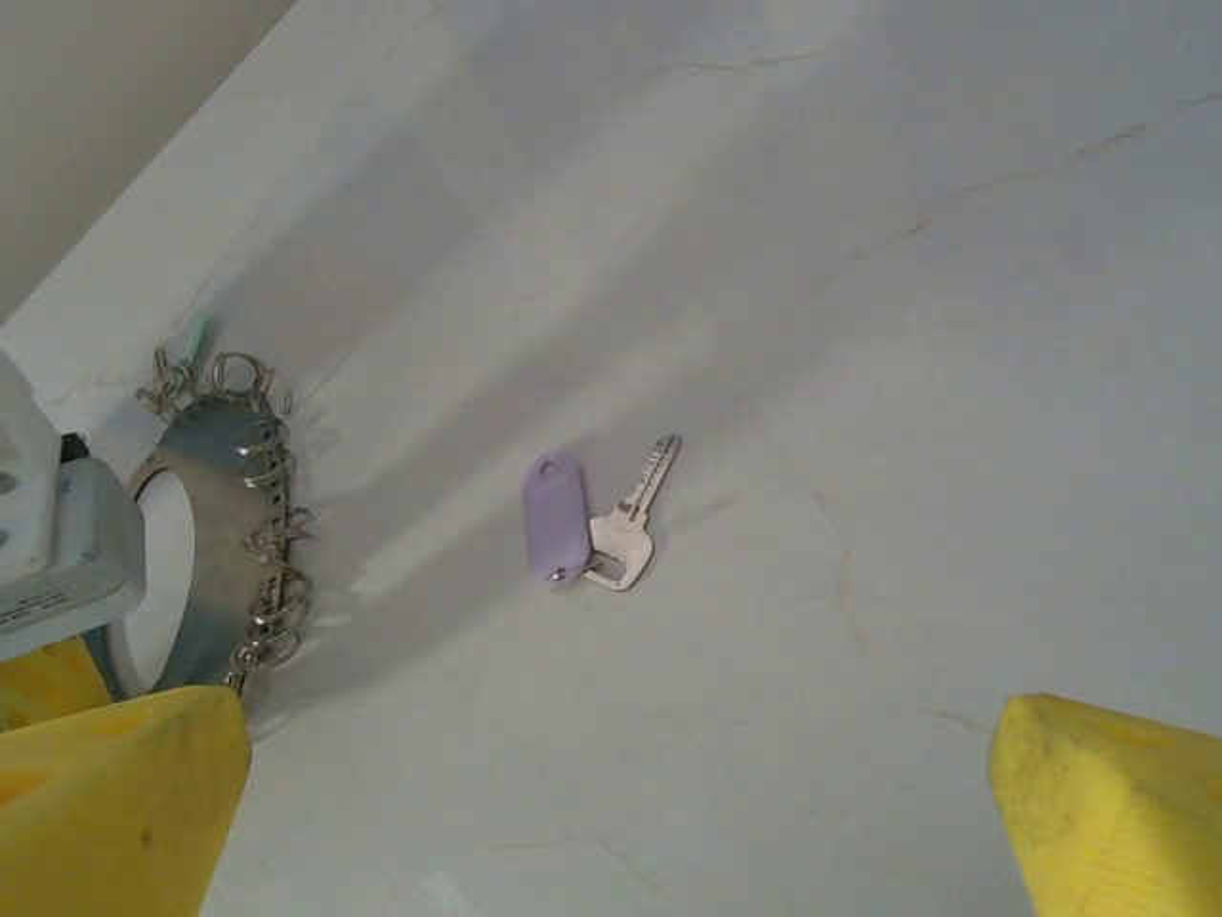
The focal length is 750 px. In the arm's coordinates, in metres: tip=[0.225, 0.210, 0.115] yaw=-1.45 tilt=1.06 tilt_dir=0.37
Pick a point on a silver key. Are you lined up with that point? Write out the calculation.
Silver key: pixel (631, 520)
Spot straight below the gripper: (792, 811)
Gap right in the picture ≈ -0.040 m
Gap up in the picture ≈ 0.082 m
Picture right, in the arm's axes = (cos(yaw), sin(yaw)) = (cos(-1.45), sin(-1.45)) = (0.121, -0.993)
Picture up, in the arm's axes = (-sin(yaw), cos(yaw)) = (0.993, 0.121)
Move = gap right * picture right + gap up * picture up = -0.040 * (0.121, -0.993) + 0.082 * (0.993, 0.121) = (0.077, 0.050) m
Goal = tip + move = (0.225, 0.210) + (0.077, 0.050) = (0.302, 0.260) m
Length of the move = sqrt(0.077^2 + 0.050^2) = 0.092 m
Lined up (within 0.02 m)? 0.092 >= 0.02, so no
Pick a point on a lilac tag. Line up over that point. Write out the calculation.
Lilac tag: pixel (550, 516)
Spot straight below the gripper: (792, 811)
Gap right in the picture ≈ -0.067 m
Gap up in the picture ≈ 0.088 m
Picture right, in the arm's axes = (cos(yaw), sin(yaw)) = (cos(-1.45), sin(-1.45)) = (0.121, -0.993)
Picture up, in the arm's axes = (-sin(yaw), cos(yaw)) = (0.993, 0.121)
Move = gap right * picture right + gap up * picture up = -0.067 * (0.121, -0.993) + 0.088 * (0.993, 0.121) = (0.079, 0.077) m
Goal = tip + move = (0.225, 0.210) + (0.079, 0.077) = (0.304, 0.287) m
Length of the move = sqrt(0.079^2 + 0.077^2) = 0.110 m
Lined up before the move (within 0.02 m)? 0.110 >= 0.02, so no
